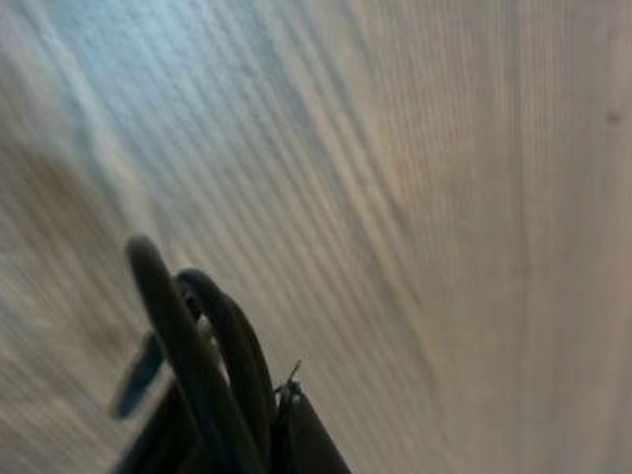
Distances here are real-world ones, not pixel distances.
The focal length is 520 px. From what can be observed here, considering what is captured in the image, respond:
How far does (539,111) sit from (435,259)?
0.111 meters

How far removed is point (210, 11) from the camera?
0.629ft

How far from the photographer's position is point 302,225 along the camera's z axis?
264mm

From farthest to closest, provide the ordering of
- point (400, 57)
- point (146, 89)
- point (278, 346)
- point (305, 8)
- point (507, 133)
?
point (507, 133) → point (278, 346) → point (400, 57) → point (305, 8) → point (146, 89)

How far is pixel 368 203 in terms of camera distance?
0.926 feet

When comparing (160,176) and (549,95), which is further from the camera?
(549,95)

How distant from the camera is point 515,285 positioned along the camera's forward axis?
0.406m

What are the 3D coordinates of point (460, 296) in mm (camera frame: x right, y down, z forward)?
(101, 42, 373)

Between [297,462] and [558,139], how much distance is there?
0.338 m

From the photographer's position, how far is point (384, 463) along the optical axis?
0.428 meters

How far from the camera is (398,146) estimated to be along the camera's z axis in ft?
0.904

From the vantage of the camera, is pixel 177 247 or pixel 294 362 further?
pixel 294 362

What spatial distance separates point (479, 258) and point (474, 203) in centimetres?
4.9

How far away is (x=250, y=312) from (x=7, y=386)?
0.119 meters

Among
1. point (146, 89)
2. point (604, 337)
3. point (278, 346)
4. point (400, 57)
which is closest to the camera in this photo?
point (146, 89)

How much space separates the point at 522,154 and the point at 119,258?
25.3 centimetres

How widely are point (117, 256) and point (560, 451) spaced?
622 millimetres

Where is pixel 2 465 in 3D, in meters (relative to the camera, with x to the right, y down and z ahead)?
(-0.150, 0.109, 0.233)

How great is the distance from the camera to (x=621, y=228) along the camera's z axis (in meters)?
0.456

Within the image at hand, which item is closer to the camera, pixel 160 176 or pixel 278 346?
pixel 160 176

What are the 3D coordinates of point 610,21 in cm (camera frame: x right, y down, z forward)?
(17.7, -13.0, 32.2)

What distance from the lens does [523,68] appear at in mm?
300

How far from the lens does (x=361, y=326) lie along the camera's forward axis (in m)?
0.328
